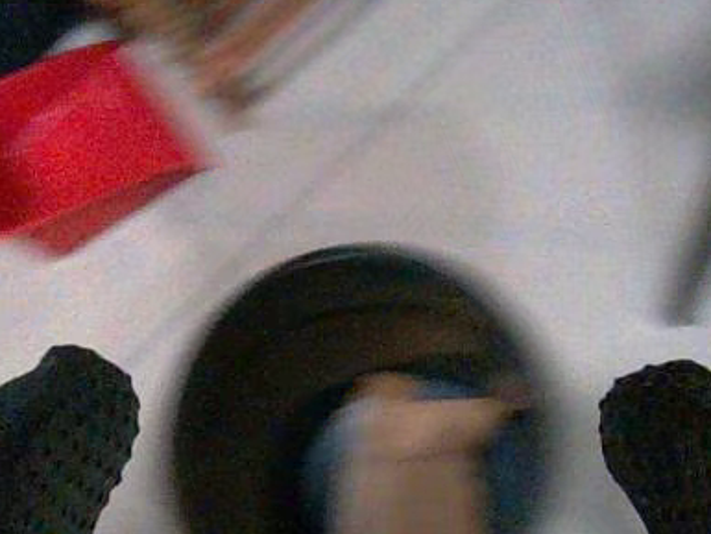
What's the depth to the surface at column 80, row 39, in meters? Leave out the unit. 1.027
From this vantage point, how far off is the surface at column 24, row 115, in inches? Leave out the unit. 38.1
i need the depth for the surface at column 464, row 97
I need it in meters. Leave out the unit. 0.846
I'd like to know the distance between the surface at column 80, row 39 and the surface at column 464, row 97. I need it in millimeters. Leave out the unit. 541
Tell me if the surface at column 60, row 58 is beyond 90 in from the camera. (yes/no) No.
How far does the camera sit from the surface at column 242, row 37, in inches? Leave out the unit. 34.5
